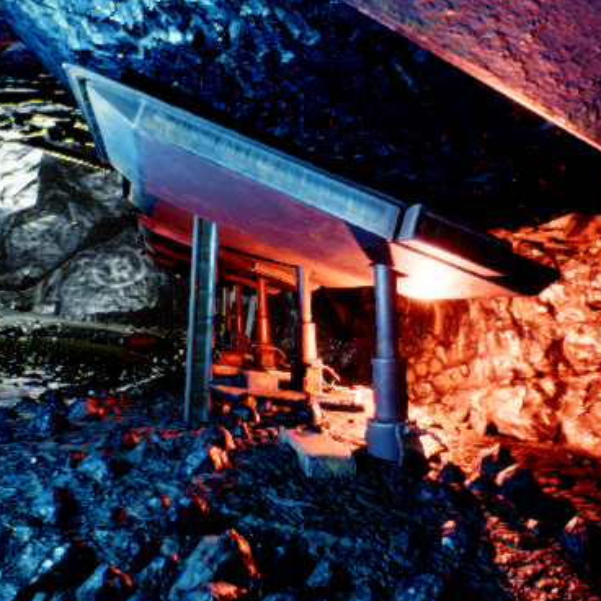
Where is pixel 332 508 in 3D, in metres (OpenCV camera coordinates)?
(0.18, 1.13, 2.88)

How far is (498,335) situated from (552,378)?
2.54 ft

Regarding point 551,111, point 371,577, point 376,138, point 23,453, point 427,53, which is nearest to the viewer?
point 551,111

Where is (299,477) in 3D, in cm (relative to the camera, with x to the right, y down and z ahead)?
(1, 110, 328)

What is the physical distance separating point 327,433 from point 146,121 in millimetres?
2647

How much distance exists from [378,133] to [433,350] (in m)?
5.25

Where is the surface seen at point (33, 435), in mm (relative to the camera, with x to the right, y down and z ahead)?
(-1863, 942, 3822)

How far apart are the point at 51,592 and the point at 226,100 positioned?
2.28 m

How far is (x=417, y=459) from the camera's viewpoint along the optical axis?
351 cm

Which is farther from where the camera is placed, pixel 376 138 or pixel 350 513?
pixel 350 513

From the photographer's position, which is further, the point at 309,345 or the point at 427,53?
the point at 309,345

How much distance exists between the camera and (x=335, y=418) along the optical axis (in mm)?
5215

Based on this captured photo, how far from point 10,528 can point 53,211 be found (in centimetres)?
1746

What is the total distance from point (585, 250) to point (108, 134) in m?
3.99

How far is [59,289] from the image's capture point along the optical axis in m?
18.6

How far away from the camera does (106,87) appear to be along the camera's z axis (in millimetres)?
2690

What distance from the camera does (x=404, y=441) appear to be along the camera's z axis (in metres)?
3.67

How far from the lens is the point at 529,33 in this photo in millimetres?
1083

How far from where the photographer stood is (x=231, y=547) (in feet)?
7.43

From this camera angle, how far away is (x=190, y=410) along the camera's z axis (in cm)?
452

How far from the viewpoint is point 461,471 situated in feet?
11.3

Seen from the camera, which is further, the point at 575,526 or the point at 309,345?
the point at 309,345

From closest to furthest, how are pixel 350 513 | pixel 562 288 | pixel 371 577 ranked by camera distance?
pixel 371 577 < pixel 350 513 < pixel 562 288
